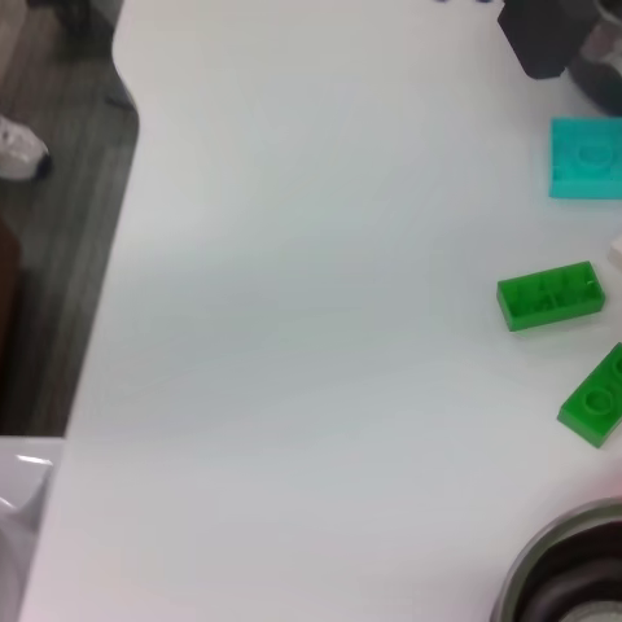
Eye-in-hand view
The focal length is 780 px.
Jaw opening for one of the green blocks, in centimeters?
Answer:
1.8 centimeters
How long is one of the green blocks from one end to the other, in centimeters?
Answer:
3.3 centimeters
i need the depth for the teal block
In centimeters, please.
Answer:
29.3 centimeters
Depth reading at the green blocks, in centimeters?
Answer:
27.0 centimeters
